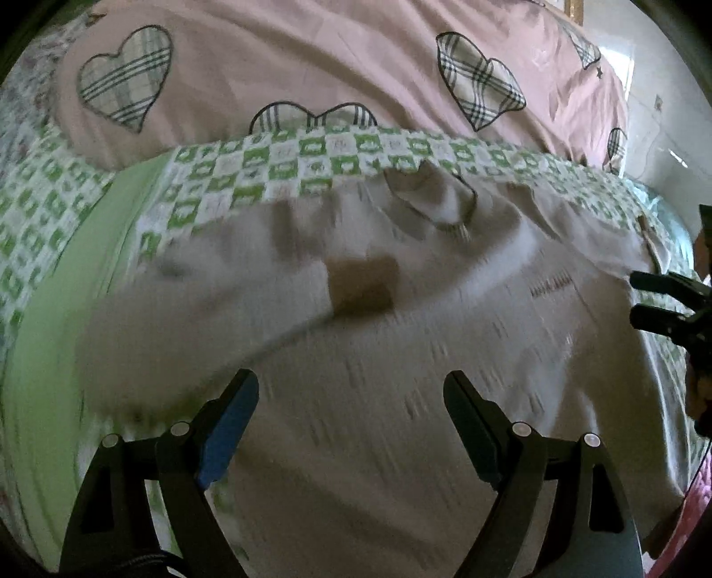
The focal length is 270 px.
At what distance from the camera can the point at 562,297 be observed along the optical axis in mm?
239

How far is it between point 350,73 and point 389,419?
1.385ft

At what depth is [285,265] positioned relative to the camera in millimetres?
206

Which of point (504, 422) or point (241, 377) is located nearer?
point (504, 422)

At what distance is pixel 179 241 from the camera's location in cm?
22.8

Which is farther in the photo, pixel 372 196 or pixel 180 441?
pixel 372 196

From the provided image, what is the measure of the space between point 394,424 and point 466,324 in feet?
0.305

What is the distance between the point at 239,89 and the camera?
0.285 meters

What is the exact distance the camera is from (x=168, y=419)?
0.143 m

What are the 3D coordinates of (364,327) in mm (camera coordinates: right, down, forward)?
(9, 20, 188)

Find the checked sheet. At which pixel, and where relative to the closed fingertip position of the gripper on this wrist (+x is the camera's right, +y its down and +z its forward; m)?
[289,165], offset (-0.073, -0.197, 0.169)

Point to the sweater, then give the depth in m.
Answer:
[401, 356], 0.180 m

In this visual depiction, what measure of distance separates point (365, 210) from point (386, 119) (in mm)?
230

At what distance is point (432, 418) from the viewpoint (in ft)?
0.529

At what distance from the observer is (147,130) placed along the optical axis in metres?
0.290

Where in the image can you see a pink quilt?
(312, 58)

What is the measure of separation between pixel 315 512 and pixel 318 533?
1.4 cm

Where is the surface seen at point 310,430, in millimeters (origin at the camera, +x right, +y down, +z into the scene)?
(-24, 80, 152)

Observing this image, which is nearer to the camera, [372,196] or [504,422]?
[504,422]

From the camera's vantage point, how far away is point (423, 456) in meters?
0.147
